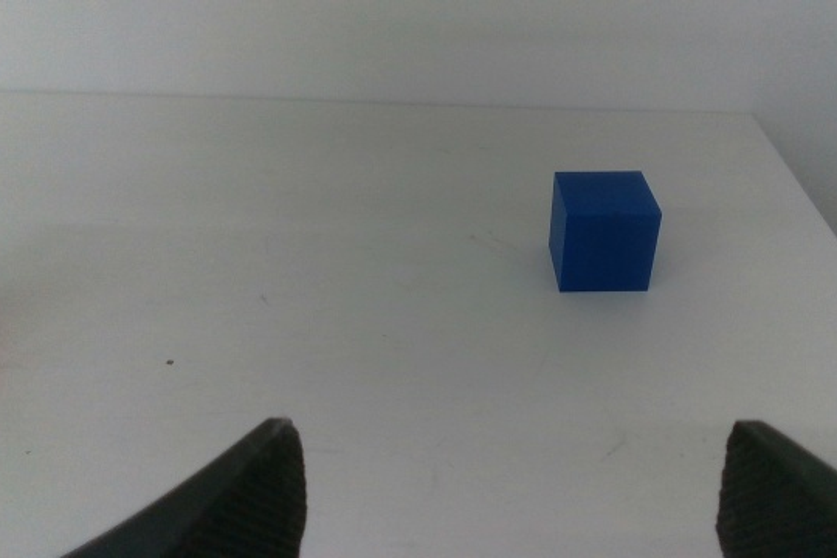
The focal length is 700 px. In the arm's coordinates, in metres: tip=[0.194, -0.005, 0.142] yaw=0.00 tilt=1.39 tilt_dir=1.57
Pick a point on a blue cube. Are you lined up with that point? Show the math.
Blue cube: pixel (605, 230)
Going straight down, the gripper lands: below the image
Error right in the image ≈ 0.062 m
Error up in the image ≈ 0.252 m
Image right, in the arm's axes = (cos(yaw), sin(yaw)) = (cos(0.00), sin(0.00)) = (1.000, 0.000)
Image up, in the arm's axes = (-sin(yaw), cos(yaw)) = (0.000, 1.000)
Move = error right × image right + error up × image up = 0.062 × (1.000, 0.000) + 0.252 × (0.000, 1.000) = (0.062, 0.252) m
Goal = tip + move = (0.194, -0.005) + (0.062, 0.252) = (0.256, 0.247) m
Distance to move = √(0.062² + 0.252²) = 0.260 m
Lined up (within 0.02 m)? 0.260 ≥ 0.02, so no
